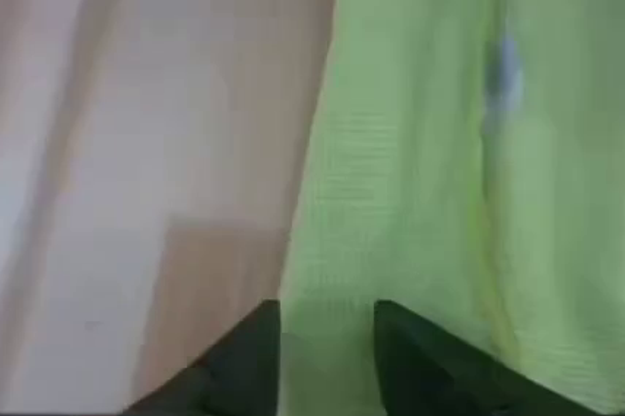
> Which direction and how far sideways to align the fingertips with the green cloth at (548,231) in m?
Looks like 0.059 meters right.
> Tell me the up/down offset of the green cloth at (548,231) relative to the end effector's line of sight in the wrist image. Measure in m.
Moving 0.013 meters up aligns it.
> Is the green cloth at (548,231) beyond where the jaws end up after a 0.039 meters advance along their pointing direction?
no
